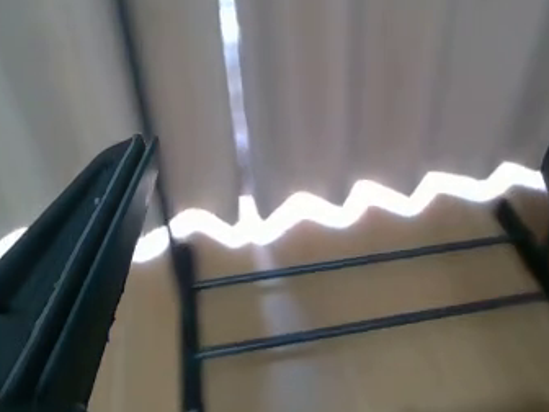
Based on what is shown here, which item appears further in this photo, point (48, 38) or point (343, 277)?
point (343, 277)

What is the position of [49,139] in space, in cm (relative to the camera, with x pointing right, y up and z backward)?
(-43.2, 12.9, -103.3)

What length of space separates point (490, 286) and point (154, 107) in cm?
75.8

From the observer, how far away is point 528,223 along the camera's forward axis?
1161mm

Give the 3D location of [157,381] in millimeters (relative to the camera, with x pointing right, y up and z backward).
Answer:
(-203, -302, -948)

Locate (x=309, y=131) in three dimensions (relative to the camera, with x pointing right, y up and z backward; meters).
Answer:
(0.070, 0.158, -1.102)

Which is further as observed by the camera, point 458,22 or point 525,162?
point 525,162

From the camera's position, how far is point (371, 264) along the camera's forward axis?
111.8 centimetres

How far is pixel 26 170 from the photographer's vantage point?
1072 millimetres

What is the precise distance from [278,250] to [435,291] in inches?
13.33

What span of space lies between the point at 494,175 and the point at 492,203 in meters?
0.074

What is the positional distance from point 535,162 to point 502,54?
1.153 feet

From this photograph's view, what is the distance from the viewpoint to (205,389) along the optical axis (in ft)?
3.079

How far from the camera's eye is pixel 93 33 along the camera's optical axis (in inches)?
34.44

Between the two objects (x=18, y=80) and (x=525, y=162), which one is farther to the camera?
(x=525, y=162)

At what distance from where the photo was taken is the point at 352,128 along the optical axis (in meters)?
1.104

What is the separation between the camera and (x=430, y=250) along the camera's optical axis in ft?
3.689

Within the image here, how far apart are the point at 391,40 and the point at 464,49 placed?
0.518 feet

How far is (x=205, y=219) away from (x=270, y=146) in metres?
0.238

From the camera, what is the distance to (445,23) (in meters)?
0.967

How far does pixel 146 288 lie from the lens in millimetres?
1090
